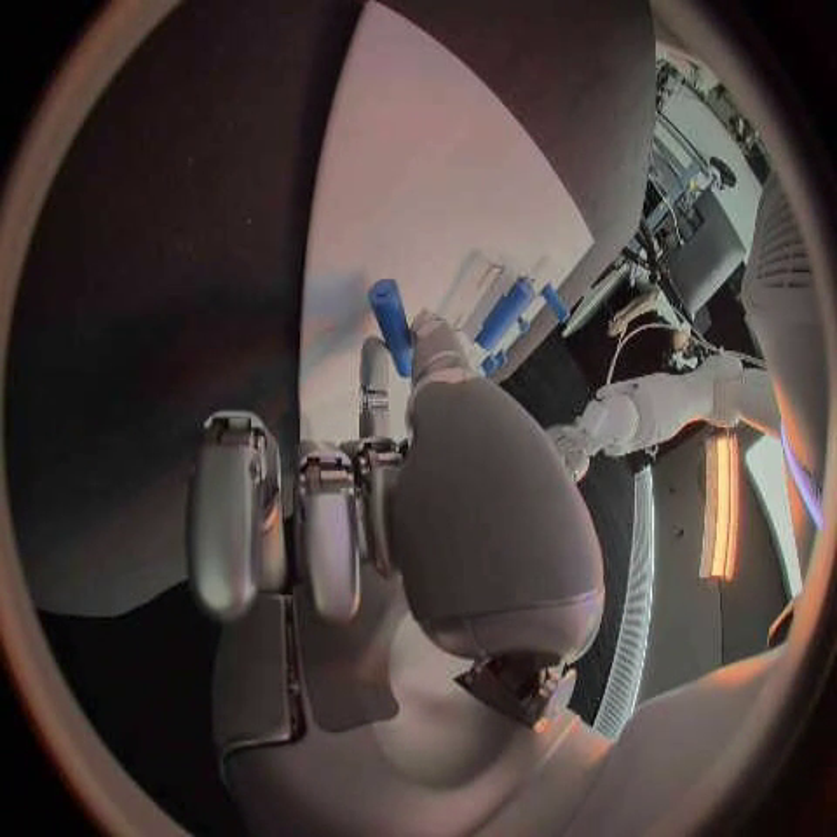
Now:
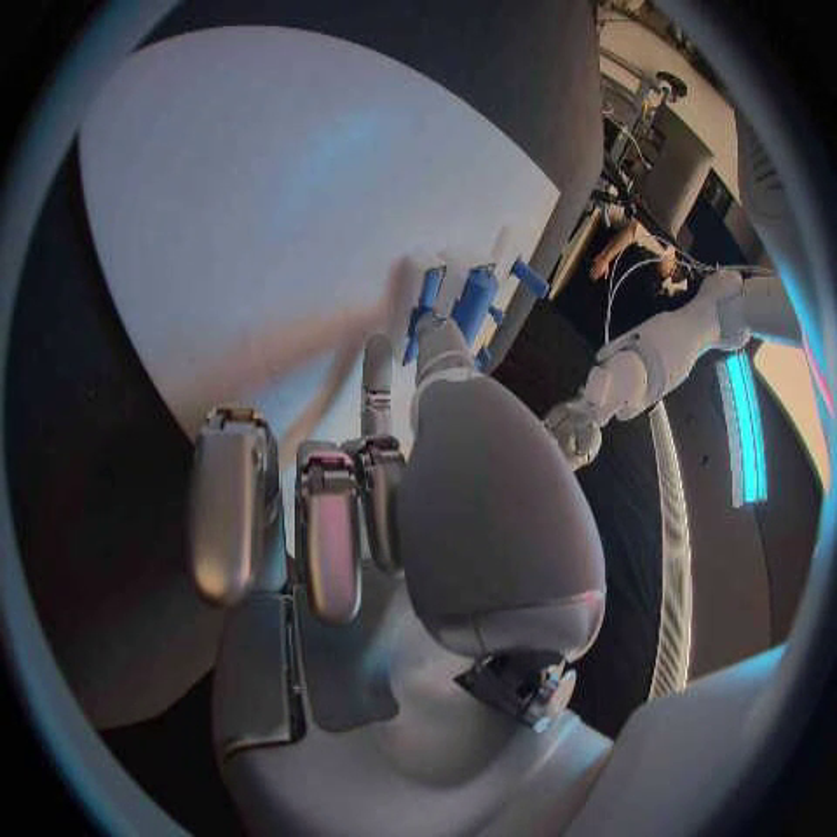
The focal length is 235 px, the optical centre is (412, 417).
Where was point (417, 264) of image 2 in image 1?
[485, 256]
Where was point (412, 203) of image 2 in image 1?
[495, 213]
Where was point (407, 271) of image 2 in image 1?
[475, 259]
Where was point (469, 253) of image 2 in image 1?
[518, 264]
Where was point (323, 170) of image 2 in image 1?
[458, 169]
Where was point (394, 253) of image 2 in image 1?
[473, 243]
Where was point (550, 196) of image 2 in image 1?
[584, 241]
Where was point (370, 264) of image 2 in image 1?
[458, 244]
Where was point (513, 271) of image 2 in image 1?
[543, 292]
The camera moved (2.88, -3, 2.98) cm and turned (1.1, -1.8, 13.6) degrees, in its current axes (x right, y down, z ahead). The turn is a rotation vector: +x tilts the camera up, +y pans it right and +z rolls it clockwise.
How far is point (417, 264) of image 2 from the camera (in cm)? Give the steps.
Same point in image 1: (485, 256)
Lens distortion: too large to triangulate
Depth by eye ≈ 11.1 cm
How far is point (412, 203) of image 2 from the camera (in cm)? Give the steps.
Same point in image 1: (495, 213)
Lens distortion: too large to triangulate
Depth by eye ≈ 8.6 cm
